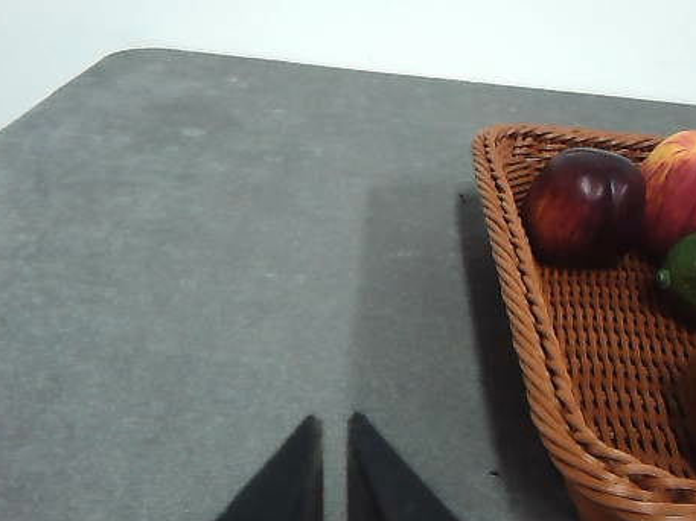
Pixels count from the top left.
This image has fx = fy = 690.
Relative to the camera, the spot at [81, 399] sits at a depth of twenty-eight centimetres.
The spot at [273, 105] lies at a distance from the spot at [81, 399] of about thirty-eight centimetres.
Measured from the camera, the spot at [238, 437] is twenty-seven centimetres away.
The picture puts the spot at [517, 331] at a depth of twenty-six centimetres.
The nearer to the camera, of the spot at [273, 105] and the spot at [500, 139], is the spot at [500, 139].
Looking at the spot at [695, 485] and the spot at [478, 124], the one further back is the spot at [478, 124].
